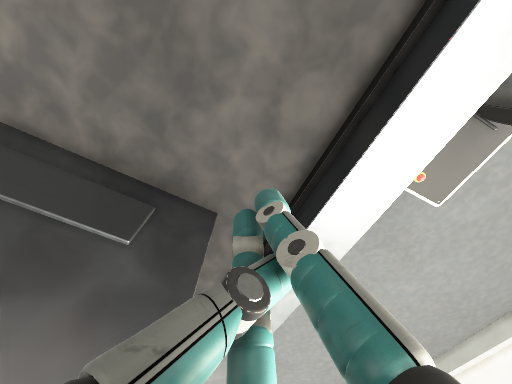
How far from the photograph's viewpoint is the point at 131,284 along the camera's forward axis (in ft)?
0.680

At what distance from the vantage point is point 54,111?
29.3 cm

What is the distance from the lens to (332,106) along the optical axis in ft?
0.939

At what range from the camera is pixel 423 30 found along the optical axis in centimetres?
23.3

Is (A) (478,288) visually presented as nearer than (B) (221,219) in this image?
No

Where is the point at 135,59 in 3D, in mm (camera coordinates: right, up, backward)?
(-139, 153, -265)

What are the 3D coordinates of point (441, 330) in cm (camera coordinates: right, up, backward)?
(152.9, -114.1, -188.8)

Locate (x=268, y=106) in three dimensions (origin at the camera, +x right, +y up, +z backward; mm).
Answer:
(16, 107, -287)

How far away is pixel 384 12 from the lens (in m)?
0.243

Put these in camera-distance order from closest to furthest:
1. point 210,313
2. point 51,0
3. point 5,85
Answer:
point 210,313, point 51,0, point 5,85

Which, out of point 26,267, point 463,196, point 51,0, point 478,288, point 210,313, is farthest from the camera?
point 478,288

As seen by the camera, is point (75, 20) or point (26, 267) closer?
point (26, 267)

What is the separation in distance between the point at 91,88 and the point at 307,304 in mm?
342

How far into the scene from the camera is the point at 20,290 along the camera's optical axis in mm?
166

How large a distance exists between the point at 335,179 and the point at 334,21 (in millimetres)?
171

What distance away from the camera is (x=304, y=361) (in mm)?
2125

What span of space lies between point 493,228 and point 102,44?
6.694 ft

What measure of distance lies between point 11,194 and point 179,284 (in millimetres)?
181

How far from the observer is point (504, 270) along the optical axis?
1572 millimetres

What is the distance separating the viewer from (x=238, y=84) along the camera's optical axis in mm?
276

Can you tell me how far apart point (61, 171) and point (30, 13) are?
17.0cm

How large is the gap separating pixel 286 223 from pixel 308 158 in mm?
234

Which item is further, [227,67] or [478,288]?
[478,288]
